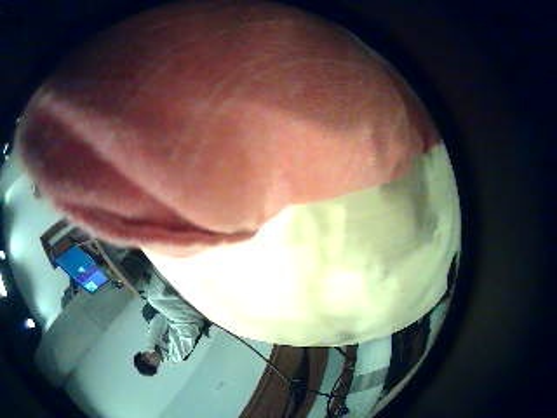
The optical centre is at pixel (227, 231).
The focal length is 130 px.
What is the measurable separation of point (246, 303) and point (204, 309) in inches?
6.18

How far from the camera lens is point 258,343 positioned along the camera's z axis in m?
1.176

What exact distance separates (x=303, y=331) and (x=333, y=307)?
0.094 m

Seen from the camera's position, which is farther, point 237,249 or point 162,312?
point 162,312

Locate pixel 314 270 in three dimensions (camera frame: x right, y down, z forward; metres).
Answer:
(0.070, 0.032, 0.091)

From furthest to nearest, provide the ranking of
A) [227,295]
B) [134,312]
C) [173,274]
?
1. [134,312]
2. [173,274]
3. [227,295]

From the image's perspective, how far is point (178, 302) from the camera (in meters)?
0.979

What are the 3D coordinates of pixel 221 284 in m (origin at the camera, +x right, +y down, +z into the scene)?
(-0.007, 0.070, 0.165)

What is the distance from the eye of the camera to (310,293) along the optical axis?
105 millimetres

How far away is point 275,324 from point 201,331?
4.151ft

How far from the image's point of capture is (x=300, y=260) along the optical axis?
9.2 cm

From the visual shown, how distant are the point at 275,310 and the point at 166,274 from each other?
0.724ft

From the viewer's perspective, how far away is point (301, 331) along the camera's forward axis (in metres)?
0.156

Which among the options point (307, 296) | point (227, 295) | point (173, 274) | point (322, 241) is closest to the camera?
point (322, 241)

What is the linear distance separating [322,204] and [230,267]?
0.336ft

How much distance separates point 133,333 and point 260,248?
7.695ft

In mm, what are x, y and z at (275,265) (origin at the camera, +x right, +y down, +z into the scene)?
(41, 29, 106)

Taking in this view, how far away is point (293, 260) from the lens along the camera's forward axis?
0.310 feet

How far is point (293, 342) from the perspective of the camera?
0.642ft

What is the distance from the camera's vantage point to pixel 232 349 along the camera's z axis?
126.9cm

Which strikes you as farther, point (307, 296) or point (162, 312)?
point (162, 312)

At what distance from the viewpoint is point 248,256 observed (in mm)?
115

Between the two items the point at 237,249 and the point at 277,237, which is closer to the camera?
the point at 277,237
